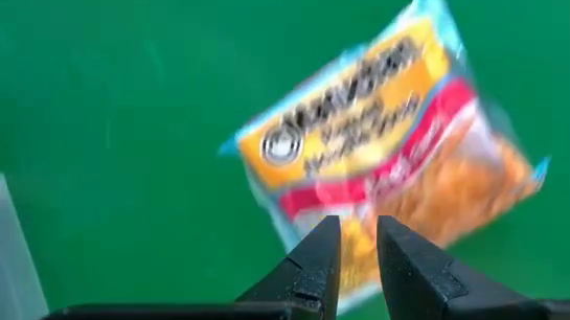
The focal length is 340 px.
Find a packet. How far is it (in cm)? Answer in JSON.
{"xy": [387, 136], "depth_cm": 17.2}
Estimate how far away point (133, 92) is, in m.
0.244
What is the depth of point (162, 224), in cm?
24.0
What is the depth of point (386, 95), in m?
0.174
